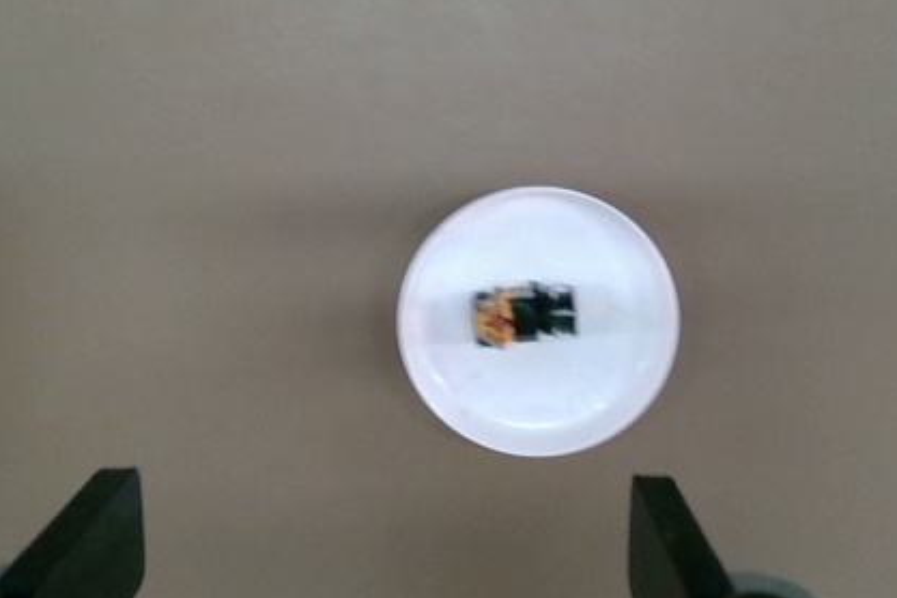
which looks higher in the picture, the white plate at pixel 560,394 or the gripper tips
In the picture, the white plate at pixel 560,394 appears higher than the gripper tips.
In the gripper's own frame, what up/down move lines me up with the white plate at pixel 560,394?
You'd move 12.6 cm down.
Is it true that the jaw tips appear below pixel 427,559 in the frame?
No.
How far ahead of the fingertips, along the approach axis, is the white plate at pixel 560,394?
The white plate at pixel 560,394 is 39.7 cm ahead.
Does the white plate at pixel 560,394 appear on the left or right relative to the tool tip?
Looks like right.
